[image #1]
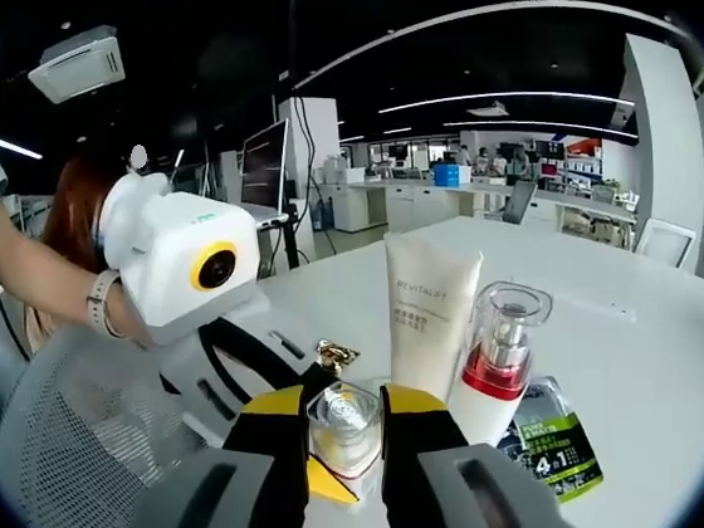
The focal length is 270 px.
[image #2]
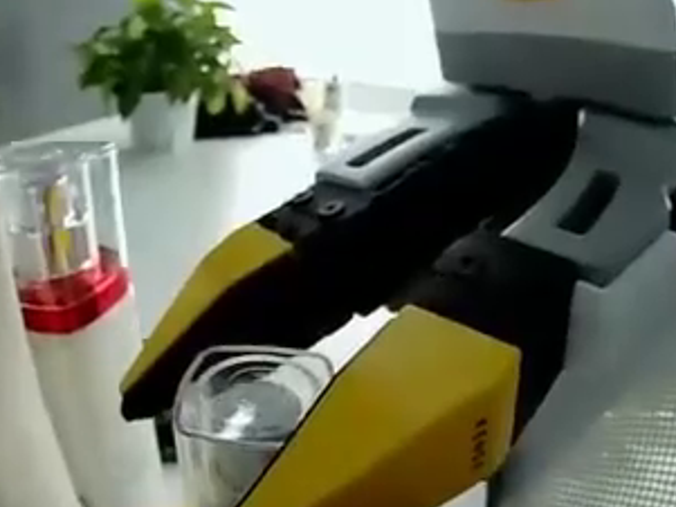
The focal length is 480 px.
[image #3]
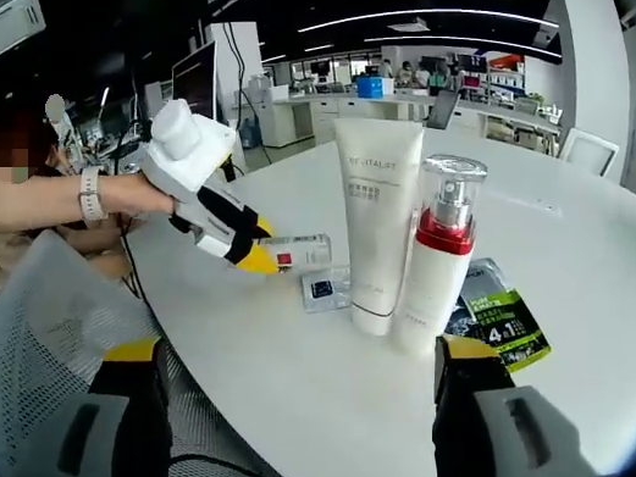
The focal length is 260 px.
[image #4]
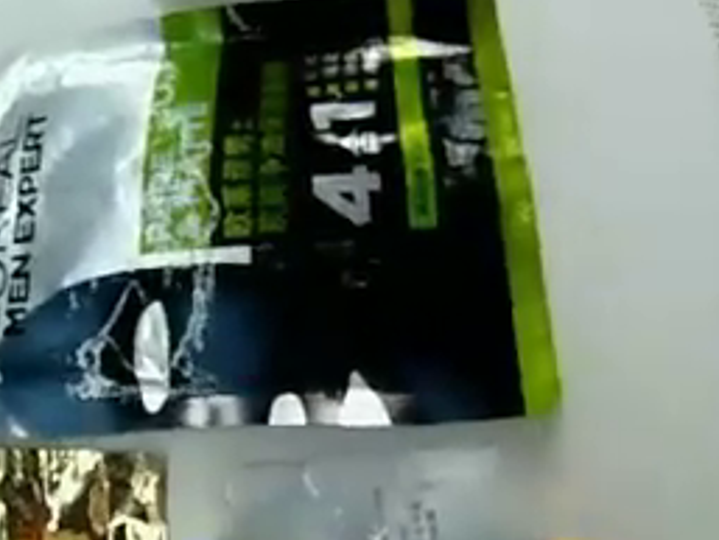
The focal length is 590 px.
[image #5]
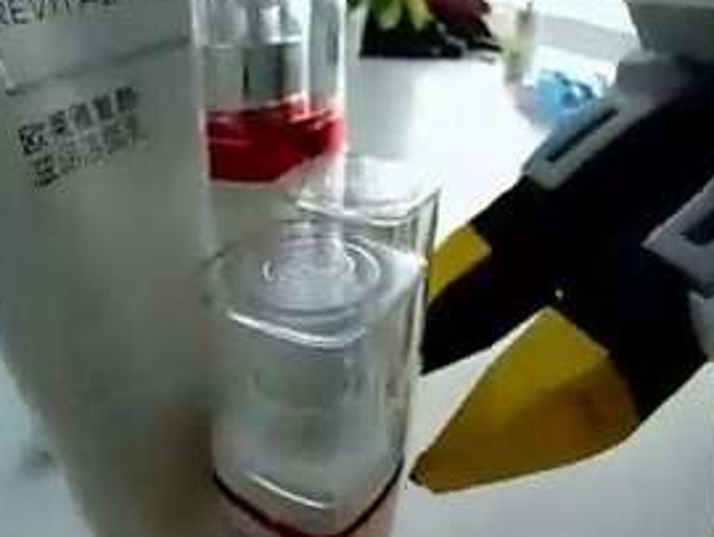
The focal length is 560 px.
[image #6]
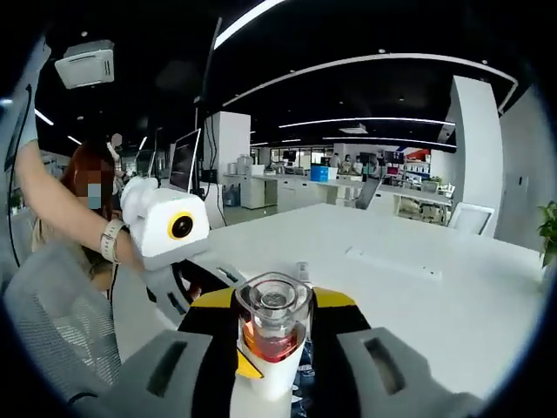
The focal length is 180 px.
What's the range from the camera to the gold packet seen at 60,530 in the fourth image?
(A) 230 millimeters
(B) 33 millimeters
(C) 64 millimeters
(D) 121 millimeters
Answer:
D
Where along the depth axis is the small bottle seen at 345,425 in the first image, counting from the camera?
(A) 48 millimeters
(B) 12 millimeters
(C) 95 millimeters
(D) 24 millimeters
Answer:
C
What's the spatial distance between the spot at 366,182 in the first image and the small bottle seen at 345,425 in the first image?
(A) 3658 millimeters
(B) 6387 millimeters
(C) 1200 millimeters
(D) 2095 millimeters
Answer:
A
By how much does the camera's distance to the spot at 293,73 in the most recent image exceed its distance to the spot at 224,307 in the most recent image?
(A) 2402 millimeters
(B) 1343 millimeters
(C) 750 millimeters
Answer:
A
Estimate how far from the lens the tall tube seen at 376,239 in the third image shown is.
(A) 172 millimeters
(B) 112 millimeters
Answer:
A
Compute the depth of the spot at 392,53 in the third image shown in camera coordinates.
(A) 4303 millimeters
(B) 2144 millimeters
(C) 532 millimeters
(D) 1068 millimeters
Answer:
A
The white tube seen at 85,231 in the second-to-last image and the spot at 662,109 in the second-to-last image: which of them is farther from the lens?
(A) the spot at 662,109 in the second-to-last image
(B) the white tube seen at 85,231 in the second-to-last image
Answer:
A
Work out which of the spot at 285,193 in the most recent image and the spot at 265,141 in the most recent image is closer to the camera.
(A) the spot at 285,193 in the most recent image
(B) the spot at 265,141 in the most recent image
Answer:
A
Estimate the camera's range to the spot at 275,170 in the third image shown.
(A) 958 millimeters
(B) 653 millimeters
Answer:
B
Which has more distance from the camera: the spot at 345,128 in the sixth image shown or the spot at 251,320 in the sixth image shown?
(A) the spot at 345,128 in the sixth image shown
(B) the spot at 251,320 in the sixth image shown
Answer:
A
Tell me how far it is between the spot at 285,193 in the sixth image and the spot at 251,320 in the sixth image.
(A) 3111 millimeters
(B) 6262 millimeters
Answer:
A
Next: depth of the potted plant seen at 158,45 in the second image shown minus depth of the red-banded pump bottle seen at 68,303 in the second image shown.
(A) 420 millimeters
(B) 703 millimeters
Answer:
B
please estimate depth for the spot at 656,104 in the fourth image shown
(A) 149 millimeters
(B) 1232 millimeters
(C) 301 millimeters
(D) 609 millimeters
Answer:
A
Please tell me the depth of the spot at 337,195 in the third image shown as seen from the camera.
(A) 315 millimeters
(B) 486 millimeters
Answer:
B
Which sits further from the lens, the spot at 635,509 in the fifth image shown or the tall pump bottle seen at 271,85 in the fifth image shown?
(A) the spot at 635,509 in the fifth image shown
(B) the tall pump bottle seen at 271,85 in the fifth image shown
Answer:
A
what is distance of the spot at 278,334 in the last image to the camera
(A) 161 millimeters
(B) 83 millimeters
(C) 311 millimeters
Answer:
B
